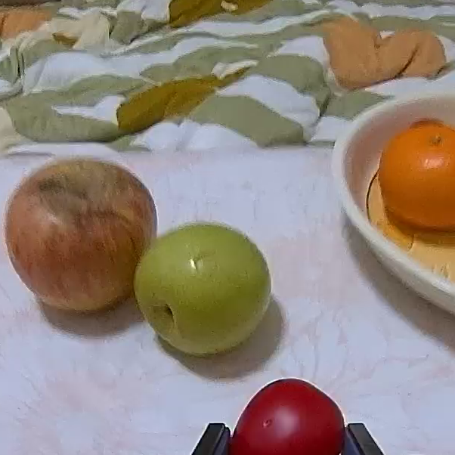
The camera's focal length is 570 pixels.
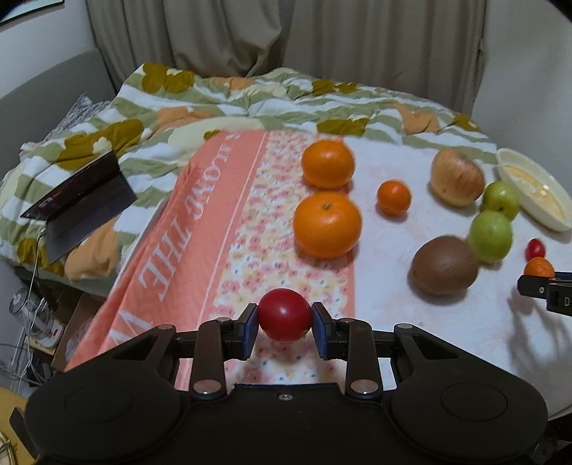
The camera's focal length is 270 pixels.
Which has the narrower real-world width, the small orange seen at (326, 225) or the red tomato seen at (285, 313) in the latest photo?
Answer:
the red tomato
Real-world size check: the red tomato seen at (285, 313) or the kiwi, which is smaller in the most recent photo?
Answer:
the red tomato
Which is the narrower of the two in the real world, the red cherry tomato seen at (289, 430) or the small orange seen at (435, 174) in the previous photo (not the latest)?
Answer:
the red cherry tomato
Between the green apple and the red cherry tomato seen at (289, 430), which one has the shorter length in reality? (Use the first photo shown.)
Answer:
the red cherry tomato
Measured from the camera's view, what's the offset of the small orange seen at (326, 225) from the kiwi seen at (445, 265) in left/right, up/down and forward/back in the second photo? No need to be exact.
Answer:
0.09 m left; 0.03 m up; 0.02 m forward
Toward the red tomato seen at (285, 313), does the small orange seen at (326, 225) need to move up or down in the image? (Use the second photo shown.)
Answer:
down
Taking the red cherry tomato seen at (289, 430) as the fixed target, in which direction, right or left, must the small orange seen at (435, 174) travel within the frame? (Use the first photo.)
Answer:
left
